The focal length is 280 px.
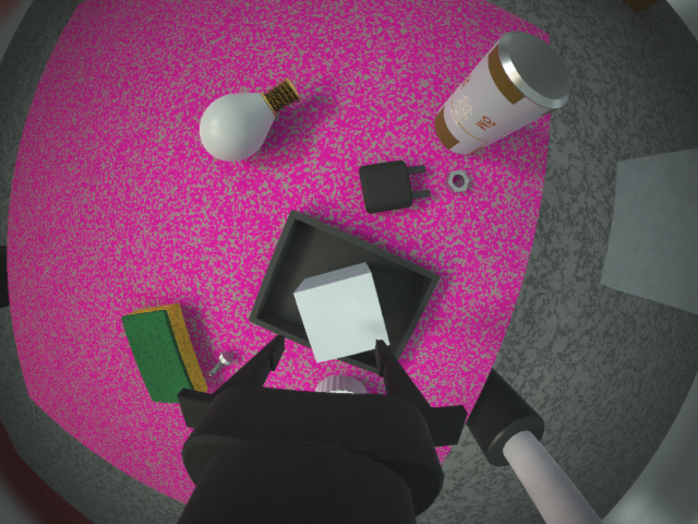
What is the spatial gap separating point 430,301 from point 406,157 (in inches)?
5.33

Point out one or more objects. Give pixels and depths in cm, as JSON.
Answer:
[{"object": "can", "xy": [503, 93], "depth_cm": 12.3}, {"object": "cube", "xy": [341, 312], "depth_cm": 19.7}, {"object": "nut", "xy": [461, 178], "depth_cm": 23.8}, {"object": "sponge", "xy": [164, 352], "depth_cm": 22.9}, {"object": "plug", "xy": [389, 186], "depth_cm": 22.1}, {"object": "bulb", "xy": [243, 121], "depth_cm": 18.5}]

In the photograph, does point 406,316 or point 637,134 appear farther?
point 637,134

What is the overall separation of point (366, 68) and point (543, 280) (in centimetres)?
124.5

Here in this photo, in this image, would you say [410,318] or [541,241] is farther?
[541,241]

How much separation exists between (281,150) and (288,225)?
2.92 inches

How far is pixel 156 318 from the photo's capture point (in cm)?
22.5

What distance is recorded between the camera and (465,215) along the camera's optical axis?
9.76 inches

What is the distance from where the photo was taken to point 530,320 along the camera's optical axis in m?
1.100

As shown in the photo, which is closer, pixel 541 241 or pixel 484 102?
pixel 484 102

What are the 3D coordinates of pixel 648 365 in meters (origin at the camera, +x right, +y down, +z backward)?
(2.316, 0.797, -1.184)

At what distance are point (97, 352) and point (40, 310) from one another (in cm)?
16.5

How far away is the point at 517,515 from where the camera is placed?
133.3 cm

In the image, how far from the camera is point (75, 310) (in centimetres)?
25.6

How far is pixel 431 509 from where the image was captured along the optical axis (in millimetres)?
1261

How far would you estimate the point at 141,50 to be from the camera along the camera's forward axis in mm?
215

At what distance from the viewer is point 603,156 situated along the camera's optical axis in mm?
1001

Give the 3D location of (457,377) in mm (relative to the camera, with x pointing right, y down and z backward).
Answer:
(116, 123, -269)
